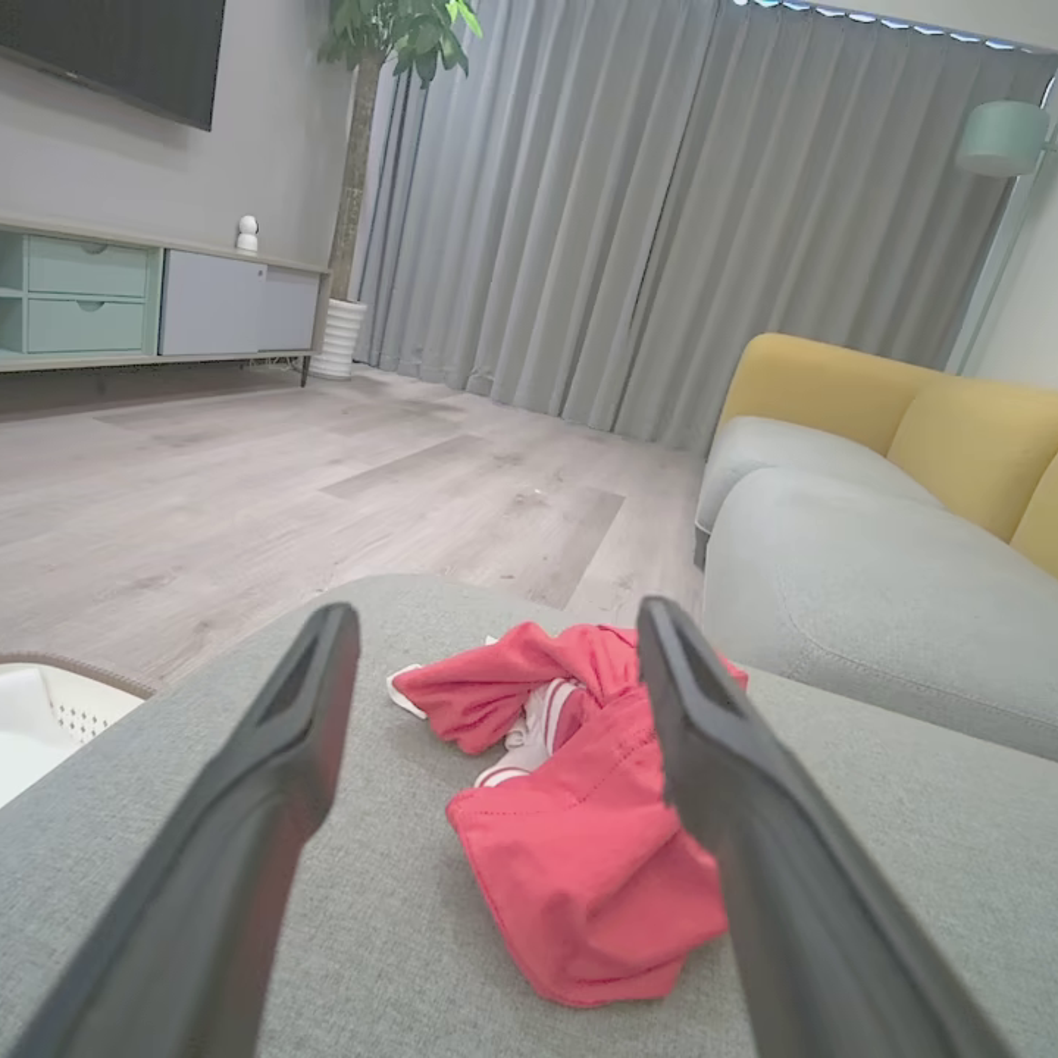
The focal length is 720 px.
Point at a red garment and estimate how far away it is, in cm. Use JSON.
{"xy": [600, 883], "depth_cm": 24.7}
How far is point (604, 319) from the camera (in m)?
3.74
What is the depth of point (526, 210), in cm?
369.1
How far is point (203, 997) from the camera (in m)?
0.06
